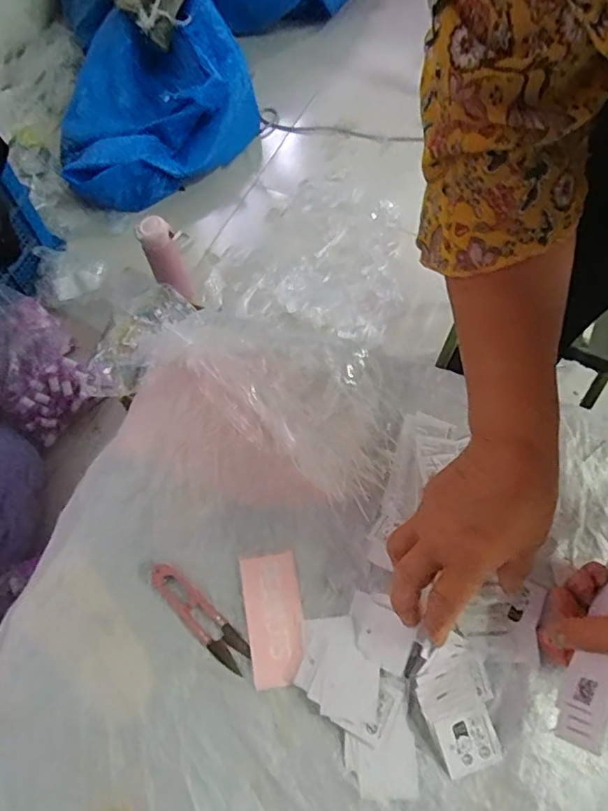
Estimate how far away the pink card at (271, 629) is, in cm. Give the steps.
Edges: (265, 555), (282, 688)
Real size ≈ 10.5 cm
Apparent size = √((282 − 265)² + (688 − 555)²) = 134 px
Focal length ≈ 530 px
Depth = focal length × real size ÷ apparent size = 530 × 10.5 ÷ 134 = 41.5 cm
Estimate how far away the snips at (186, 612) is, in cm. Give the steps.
Edges: (157, 563), (248, 660)
Real size ≈ 10.4 cm
Apparent size = √((248 − 157)² + (660 − 563)²) = 133 px
Depth = focal length × real size ÷ apparent size = 530 × 10.4 ÷ 133 = 41.4 cm
